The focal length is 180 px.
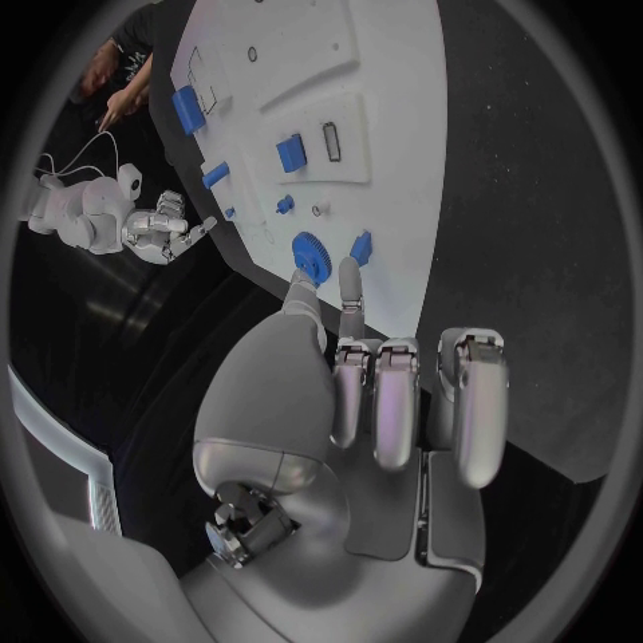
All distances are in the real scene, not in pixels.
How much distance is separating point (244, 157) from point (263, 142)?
0.062m

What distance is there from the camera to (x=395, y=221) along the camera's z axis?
0.424ft

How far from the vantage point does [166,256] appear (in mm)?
251

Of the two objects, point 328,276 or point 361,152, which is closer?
point 361,152

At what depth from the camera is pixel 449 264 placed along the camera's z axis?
0.120 metres

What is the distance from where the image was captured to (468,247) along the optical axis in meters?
0.101

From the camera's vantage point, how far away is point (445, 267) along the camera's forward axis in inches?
4.87

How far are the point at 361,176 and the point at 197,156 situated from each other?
1.248ft

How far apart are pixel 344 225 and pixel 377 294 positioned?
7.2 centimetres

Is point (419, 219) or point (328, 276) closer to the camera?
point (419, 219)

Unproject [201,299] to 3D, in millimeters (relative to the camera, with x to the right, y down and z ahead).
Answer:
(-873, -125, 1146)

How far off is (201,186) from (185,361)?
36.81 inches

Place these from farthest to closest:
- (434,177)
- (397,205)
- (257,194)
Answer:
(257,194)
(397,205)
(434,177)

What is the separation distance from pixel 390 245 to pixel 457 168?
0.078 m

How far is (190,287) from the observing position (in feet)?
3.489

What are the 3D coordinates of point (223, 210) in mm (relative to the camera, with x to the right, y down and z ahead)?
(-194, -172, 300)

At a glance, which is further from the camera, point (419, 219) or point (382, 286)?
point (382, 286)

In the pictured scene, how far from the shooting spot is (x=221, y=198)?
27.3 cm

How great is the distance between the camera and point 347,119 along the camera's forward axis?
91mm

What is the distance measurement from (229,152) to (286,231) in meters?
0.119

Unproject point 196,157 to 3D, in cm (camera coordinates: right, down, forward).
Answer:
(-27.3, -28.4, 27.6)

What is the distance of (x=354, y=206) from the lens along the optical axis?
147 mm

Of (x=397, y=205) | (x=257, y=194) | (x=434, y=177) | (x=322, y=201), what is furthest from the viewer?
(x=257, y=194)
